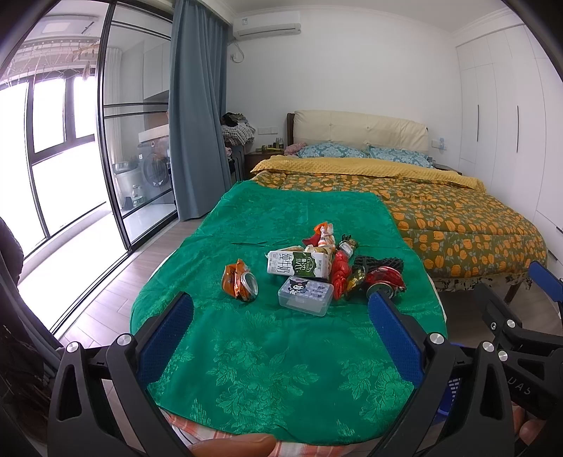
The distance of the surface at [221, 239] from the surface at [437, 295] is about 566 mm.
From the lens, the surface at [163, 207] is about 2130 mm away.
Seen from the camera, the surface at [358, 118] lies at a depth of 2009 mm.
